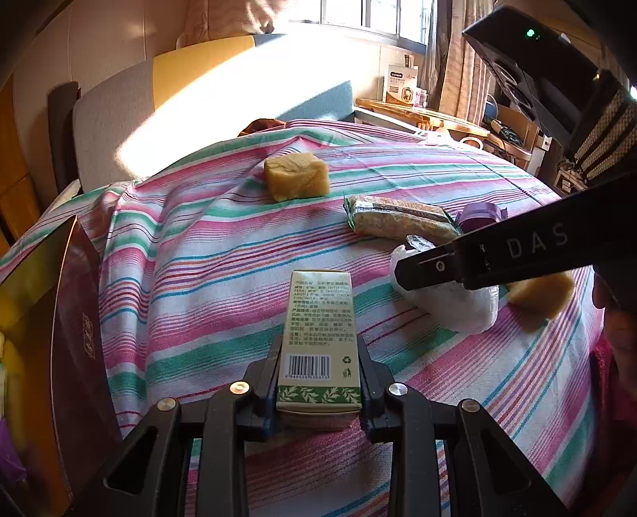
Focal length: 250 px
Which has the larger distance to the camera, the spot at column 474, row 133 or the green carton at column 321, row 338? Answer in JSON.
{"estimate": "spot at column 474, row 133"}

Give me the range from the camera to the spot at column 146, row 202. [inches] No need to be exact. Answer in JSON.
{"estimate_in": 10}

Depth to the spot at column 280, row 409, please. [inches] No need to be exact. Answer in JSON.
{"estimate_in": 3}

